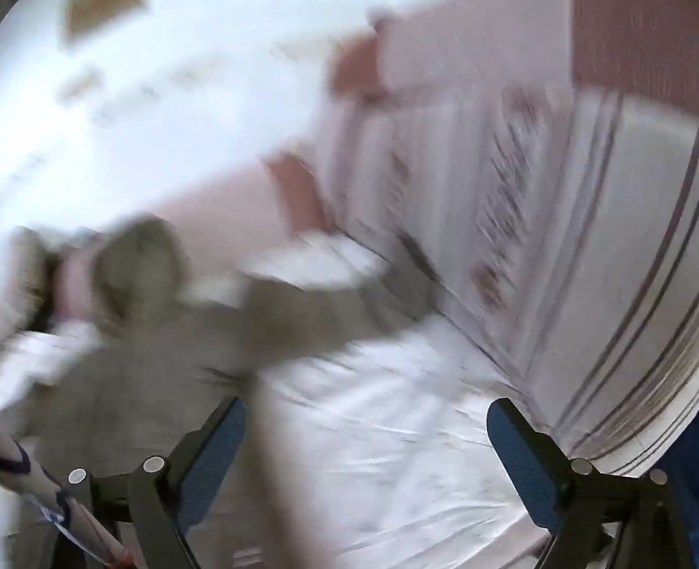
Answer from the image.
Input: what is distance between the surface at column 599, row 289 and the surface at column 368, row 122
Answer in cm.
Output: 55.1cm.
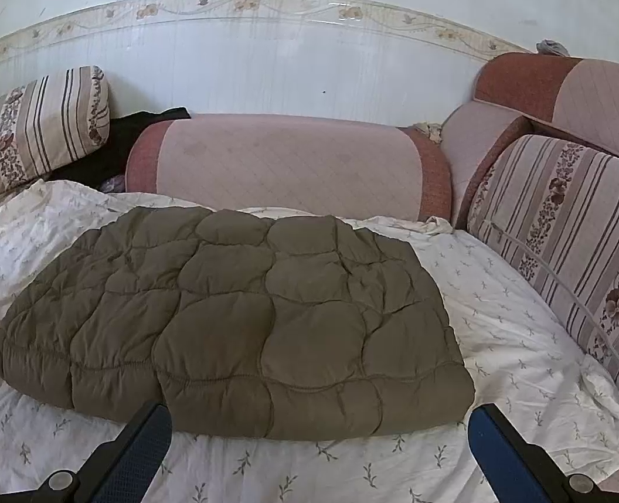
Input: what is distance between the surface at column 363, row 393 and the surface at column 389, row 312
Answer in cm.
Output: 11.8cm.
